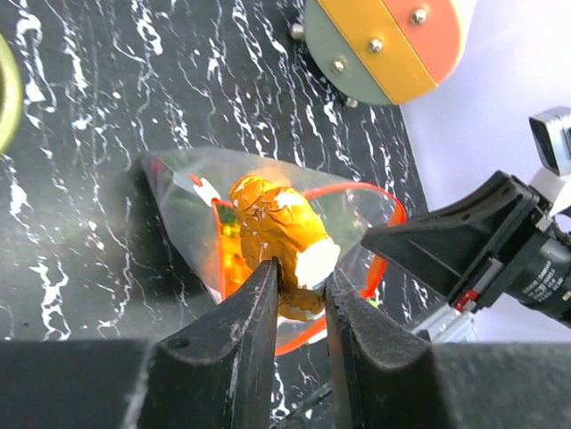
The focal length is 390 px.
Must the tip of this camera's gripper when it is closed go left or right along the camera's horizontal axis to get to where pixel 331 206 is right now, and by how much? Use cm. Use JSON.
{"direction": "right", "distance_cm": 2.9}

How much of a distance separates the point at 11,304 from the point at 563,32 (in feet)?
2.837

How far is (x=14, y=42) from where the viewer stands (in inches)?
15.61

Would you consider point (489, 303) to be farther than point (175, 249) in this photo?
No

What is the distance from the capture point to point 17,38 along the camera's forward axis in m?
0.399

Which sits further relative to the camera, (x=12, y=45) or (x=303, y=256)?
(x=12, y=45)

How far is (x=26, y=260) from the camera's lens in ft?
1.215

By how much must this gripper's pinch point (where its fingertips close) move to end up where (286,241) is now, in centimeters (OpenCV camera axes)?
(-0.6, -1.1, -1.8)

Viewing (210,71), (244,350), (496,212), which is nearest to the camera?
(244,350)

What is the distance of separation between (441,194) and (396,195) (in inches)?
5.79

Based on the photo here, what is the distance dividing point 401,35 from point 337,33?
98 mm

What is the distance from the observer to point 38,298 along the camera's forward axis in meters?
0.371

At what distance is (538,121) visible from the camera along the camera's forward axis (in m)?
0.247

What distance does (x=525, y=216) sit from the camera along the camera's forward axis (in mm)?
252

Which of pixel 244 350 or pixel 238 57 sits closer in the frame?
pixel 244 350

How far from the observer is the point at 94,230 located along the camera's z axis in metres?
0.411

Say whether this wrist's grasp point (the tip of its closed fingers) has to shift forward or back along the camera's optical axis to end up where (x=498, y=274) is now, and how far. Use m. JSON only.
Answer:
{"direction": "forward", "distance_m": 0.114}

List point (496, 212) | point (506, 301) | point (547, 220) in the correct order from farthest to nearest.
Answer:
point (506, 301) > point (496, 212) > point (547, 220)

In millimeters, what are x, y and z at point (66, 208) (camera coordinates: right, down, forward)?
(-220, -6, 399)

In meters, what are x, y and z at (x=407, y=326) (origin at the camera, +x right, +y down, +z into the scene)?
(0.233, 0.213, 0.720)

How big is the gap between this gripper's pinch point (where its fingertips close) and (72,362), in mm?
118

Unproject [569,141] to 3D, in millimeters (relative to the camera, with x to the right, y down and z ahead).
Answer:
(186, -48, 240)

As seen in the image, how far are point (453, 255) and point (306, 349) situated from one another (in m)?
0.334

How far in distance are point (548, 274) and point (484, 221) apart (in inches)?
2.29

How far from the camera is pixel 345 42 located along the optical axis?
0.593m

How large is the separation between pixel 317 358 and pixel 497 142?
1.789 feet

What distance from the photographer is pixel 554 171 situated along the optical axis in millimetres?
250
